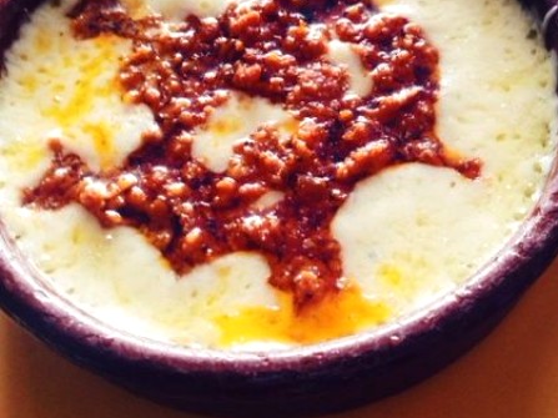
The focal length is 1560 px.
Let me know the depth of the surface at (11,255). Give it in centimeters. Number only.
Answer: 38
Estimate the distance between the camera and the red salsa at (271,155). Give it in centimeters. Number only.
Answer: 40
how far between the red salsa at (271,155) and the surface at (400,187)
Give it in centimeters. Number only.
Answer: 3
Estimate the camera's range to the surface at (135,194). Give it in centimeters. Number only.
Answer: 39
